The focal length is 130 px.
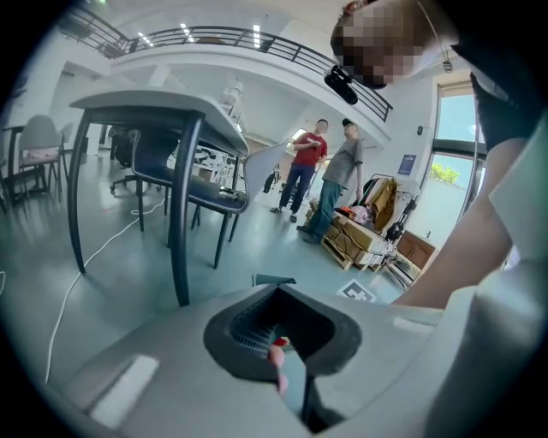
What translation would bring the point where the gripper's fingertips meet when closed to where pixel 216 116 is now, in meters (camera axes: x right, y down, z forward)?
(-0.140, -0.284, 0.115)

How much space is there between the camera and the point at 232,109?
174.1cm

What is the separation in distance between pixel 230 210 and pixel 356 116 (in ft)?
9.81

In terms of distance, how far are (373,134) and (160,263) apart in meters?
3.70

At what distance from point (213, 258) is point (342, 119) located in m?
3.19

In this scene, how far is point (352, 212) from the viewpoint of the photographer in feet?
5.70

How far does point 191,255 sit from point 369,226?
251.1 centimetres

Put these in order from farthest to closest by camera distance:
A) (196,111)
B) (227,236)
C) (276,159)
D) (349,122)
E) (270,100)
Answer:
(270,100), (349,122), (227,236), (276,159), (196,111)

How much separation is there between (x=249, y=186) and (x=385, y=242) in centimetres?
165.3

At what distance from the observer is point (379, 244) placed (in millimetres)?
1194

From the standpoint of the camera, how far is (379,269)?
1608mm

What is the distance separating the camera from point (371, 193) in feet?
6.18

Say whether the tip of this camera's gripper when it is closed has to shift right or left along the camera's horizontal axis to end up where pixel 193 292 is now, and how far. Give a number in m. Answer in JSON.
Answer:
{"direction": "left", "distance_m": 0.403}

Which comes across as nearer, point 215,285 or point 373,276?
point 215,285

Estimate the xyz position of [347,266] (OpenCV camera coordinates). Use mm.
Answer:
(782, 507, 1260)

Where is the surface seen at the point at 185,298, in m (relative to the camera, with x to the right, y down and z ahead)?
(-0.300, 0.260, 0.338)

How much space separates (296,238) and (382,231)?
1643 mm

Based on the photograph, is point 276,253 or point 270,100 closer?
point 276,253

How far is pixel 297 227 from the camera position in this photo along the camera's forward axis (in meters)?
1.90

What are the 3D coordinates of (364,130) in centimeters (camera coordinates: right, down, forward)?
(182.2, -185.3, 201.7)

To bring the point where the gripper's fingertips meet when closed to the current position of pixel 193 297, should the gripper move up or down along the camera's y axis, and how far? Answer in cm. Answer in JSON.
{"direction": "down", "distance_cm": 30.5}

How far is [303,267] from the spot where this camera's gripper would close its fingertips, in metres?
1.04

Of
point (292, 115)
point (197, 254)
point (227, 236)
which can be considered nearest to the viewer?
point (197, 254)

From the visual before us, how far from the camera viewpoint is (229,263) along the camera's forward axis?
2.578ft

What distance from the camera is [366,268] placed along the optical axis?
1.48m

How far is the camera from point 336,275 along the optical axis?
111.5cm

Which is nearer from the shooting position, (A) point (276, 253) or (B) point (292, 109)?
(A) point (276, 253)
